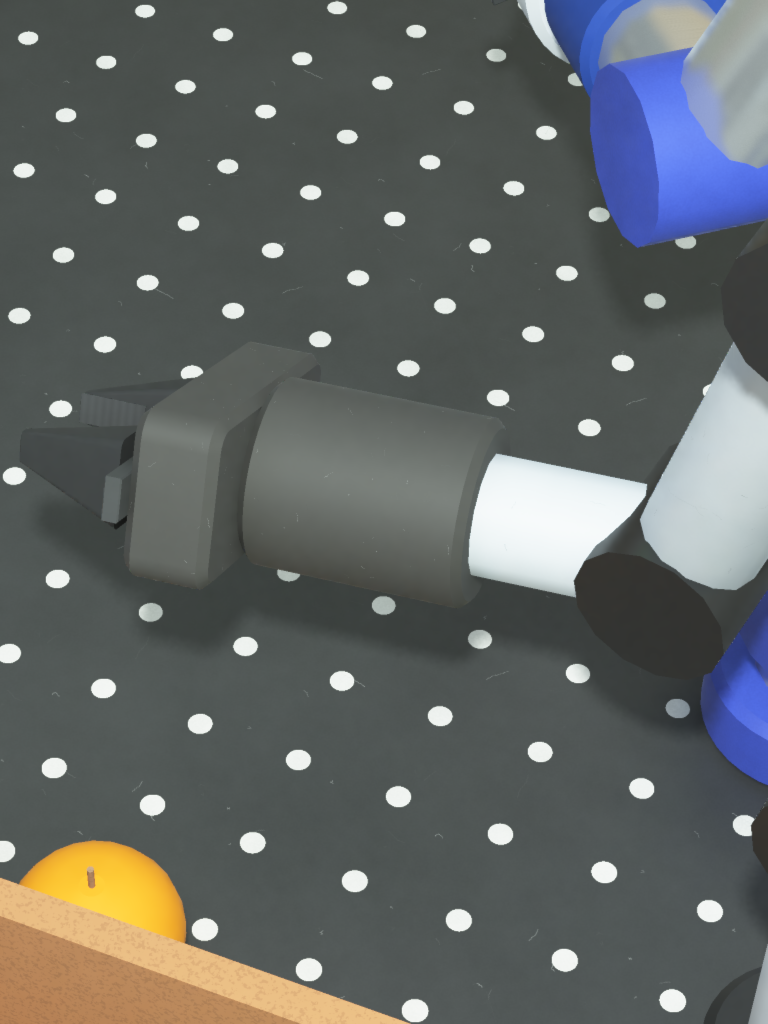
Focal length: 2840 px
Compare the depth of the spot at (636, 87) and the spot at (540, 681). Which is farther? The spot at (540, 681) is further.
Can you tell how far the spot at (585, 93) is from the camera, in cm? It's 136.8 centimeters away.
depth check: the spot at (700, 843) vs the spot at (277, 1016), which is farther The spot at (700, 843) is the more distant one.
